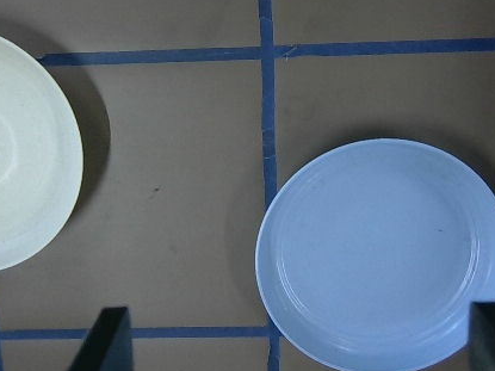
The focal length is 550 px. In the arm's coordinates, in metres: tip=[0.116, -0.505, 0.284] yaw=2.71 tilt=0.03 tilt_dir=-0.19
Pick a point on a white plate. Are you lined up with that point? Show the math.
White plate: at (384, 236)
Where the gripper would land: (282, 145)
Gap right in the picture ~ 0.082 m
Gap up in the picture ~ -0.079 m
Picture right, in the arm's axes = (cos(yaw), sin(yaw)) = (cos(2.71), sin(2.71)) = (-0.908, 0.418)
Picture up, in the arm's axes = (-sin(yaw), cos(yaw)) = (-0.418, -0.908)
Move = gap right * picture right + gap up * picture up = 0.082 * (-0.908, 0.418) + (-0.079) * (-0.418, -0.908) = (-0.041, 0.106) m
Goal = tip + move = (0.116, -0.505) + (-0.041, 0.106) = (0.075, -0.399) m
Length of the move = sqrt((-0.041)**2 + 0.106**2) = 0.114 m
Lined up (within 0.02 m)? 0.114 >= 0.02, so no
